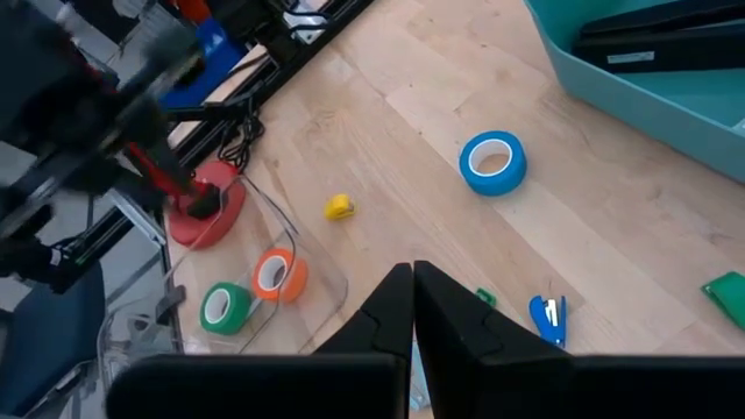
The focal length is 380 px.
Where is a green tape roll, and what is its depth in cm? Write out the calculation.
Pixel: (226, 304)
Edges: (219, 333), (231, 284)
Size in pixels = sqrt((231 - 219)^2 + (333 - 284)^2) = 50 px
True size: about 5.8 cm
Depth = focal length * true size / size in pixels = 380 * 5.8 / 50 = 44.1 cm
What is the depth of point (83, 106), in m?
0.22
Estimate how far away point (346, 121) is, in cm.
53.3
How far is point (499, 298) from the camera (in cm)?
33.1
